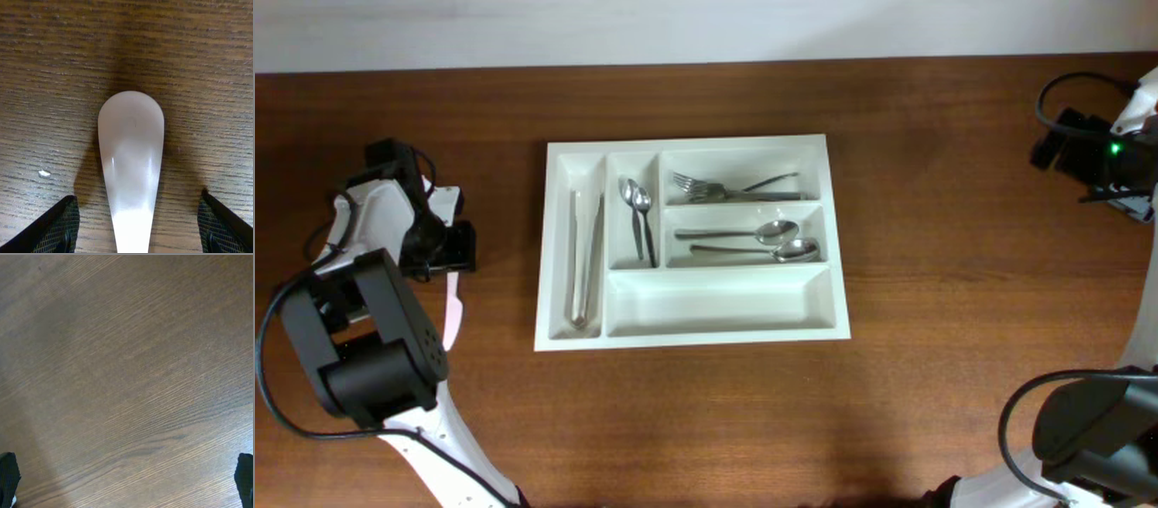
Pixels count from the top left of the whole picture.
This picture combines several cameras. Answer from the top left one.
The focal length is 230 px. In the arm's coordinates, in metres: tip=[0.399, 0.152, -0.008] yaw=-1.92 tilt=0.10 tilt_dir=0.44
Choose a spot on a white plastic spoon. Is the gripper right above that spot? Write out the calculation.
White plastic spoon: at (131, 160)
Spot straight below the gripper: (138, 207)
Gap right in the image: about -0.002 m
Gap up in the image: about 0.026 m
Image right, in the arm's axes = (cos(yaw), sin(yaw)) = (cos(-1.92), sin(-1.92)) = (-0.342, -0.940)
Image up, in the arm's axes = (-sin(yaw), cos(yaw)) = (0.940, -0.342)
Move = gap right * image right + gap up * image up = -0.002 * (-0.342, -0.940) + 0.026 * (0.940, -0.342) = (0.025, -0.007) m
Goal = tip + move = (0.399, 0.152) + (0.025, -0.007) = (0.424, 0.145) m
Length of the move = sqrt(0.025^2 + (-0.007)^2) = 0.026 m
Lined up (within 0.02 m)? 0.026 >= 0.02, so no
